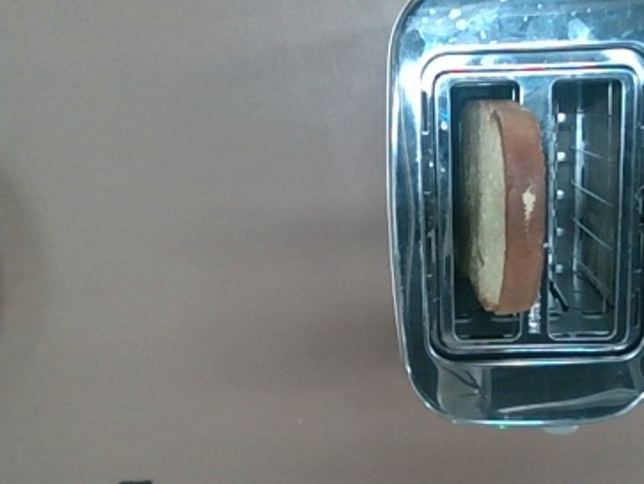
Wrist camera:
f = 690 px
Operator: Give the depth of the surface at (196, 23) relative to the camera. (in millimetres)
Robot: That's 549 mm.
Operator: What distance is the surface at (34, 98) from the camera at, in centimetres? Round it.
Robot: About 58 cm.
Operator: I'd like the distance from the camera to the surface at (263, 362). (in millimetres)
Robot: I'd estimate 595 mm.
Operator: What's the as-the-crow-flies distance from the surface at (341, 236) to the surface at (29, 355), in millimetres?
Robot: ~296 mm
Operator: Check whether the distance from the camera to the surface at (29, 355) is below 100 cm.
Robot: Yes.
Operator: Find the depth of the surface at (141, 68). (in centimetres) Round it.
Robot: The depth is 56 cm.
